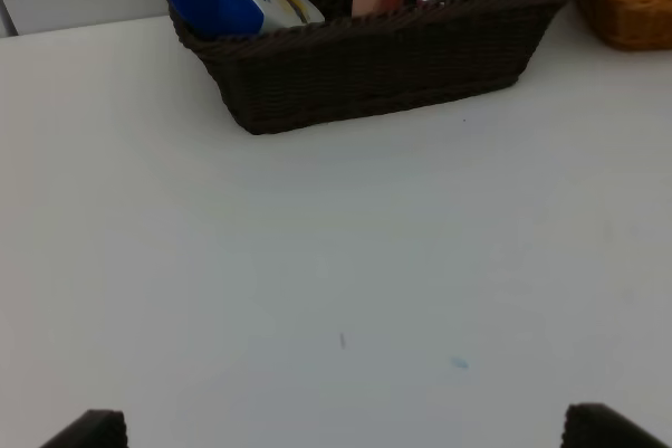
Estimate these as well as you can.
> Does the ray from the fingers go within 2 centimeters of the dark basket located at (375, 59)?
No
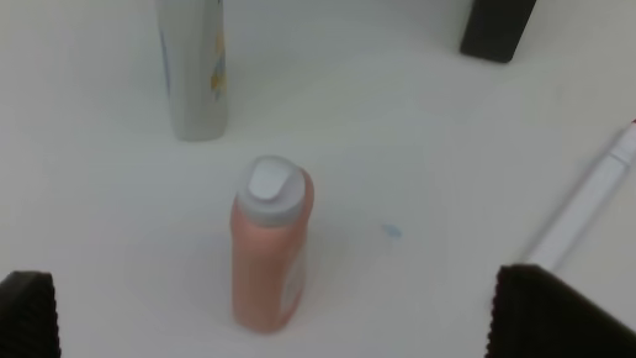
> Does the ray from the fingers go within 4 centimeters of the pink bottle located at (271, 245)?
No
